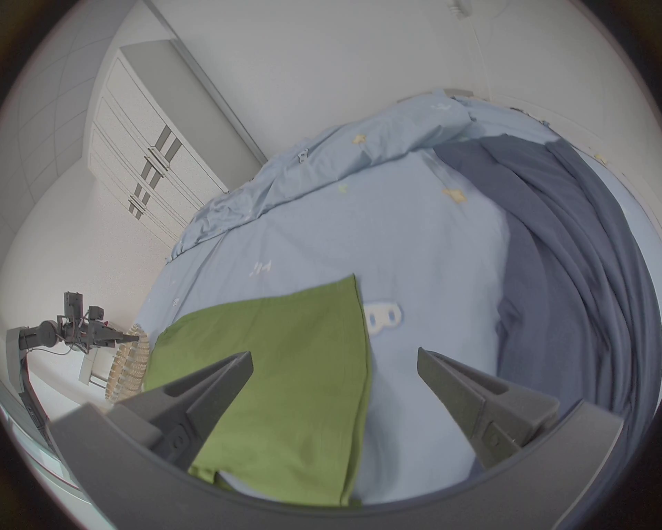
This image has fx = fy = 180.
how much further back is pixel x=262, y=296 compared to pixel x=407, y=352
(in cm) A rough figure will do. ~13 centimeters
how far away is pixel x=314, y=209 from the camera in this shot
(in cm) A rough figure will do. ~35 centimeters
How far is it from pixel x=407, y=352 over to pixel x=314, y=209 (cm)? A rough figure will do. ~30 centimeters
Which is nearer in depth, pixel x=378, y=401 or pixel x=275, y=261? Pixel x=378, y=401
How much distance separates the camera from pixel x=387, y=245 (cm)? A rough figure will do. ~21 centimeters
How far is pixel x=328, y=251 from me, looking through this camera (cm)? A rough figure will do. ~25 centimeters
what's the real distance pixel x=378, y=401 to pixel x=262, y=296
(in cm) A rough figure will do. ~21 centimeters
